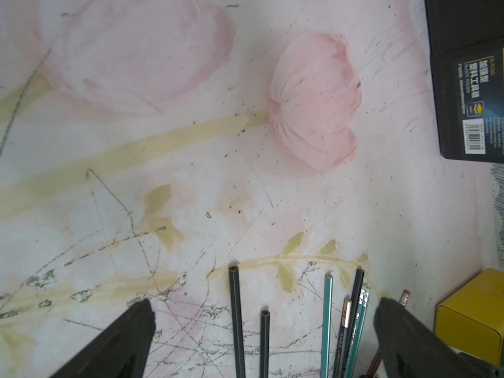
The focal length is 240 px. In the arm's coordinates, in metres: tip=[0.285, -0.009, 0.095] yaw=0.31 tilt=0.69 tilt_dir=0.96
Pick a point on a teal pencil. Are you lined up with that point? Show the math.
Teal pencil: at (327, 277)
Where the gripper would land if lowered straight down: (201, 252)
Gap right in the picture ≈ 0.121 m
Gap up in the picture ≈ -0.047 m
Picture right, in the arm's axes = (cos(yaw), sin(yaw)) = (cos(0.31), sin(0.31)) = (0.952, 0.305)
Picture up, in the arm's axes = (-sin(yaw), cos(yaw)) = (-0.305, 0.952)
Move = gap right × picture right + gap up × picture up = 0.121 × (0.952, 0.305) + (-0.047) × (-0.305, 0.952) = (0.130, -0.008) m
Goal = tip + move = (0.285, -0.009) + (0.130, -0.008) = (0.415, -0.017) m
Length of the move = √(0.130² + (-0.008)²) = 0.130 m
Lined up (within 0.02 m)? 0.130 ≥ 0.02, so no
